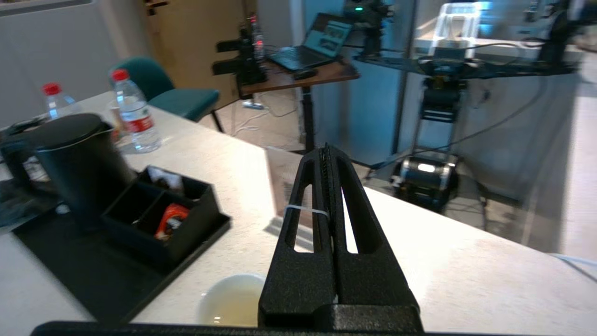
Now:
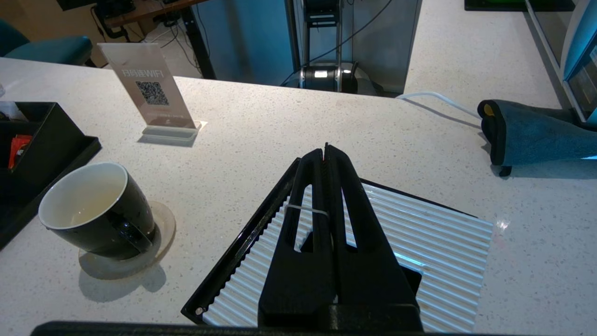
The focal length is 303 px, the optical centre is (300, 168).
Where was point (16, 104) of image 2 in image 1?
[181, 178]
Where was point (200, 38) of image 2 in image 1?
[312, 108]
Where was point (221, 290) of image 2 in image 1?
out of view
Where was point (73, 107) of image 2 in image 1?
[211, 174]
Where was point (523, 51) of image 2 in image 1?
out of view
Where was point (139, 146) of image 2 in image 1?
[265, 236]
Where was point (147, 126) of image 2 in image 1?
[275, 216]
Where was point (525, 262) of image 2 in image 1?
out of view
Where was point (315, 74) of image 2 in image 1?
[420, 167]
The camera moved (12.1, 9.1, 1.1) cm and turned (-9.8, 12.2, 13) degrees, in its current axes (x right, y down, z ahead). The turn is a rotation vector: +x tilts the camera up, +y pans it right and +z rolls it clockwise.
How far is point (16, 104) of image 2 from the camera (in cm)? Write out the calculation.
In image 1: (181, 178)
Lens distortion: small
With the camera's turn undone = (181, 178) rotated by (9.8, -12.2, -13) degrees = (99, 162)
Shift in x = 99 - 16 = 83 px
Pixels from centre = 99 - 300 = -201 px
Depth = (focal length * move right - pixels from centre * move ahead) / shift = (303 * 12.1 - (-201) * 1.1) / 83 = (3666.3 - (-221.1)) / 83 = 3887.4 / 83 = 46.8 cm
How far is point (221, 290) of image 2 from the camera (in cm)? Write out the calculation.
In image 1: out of view, so can't triangulate
Depth ≈ 17.5 cm
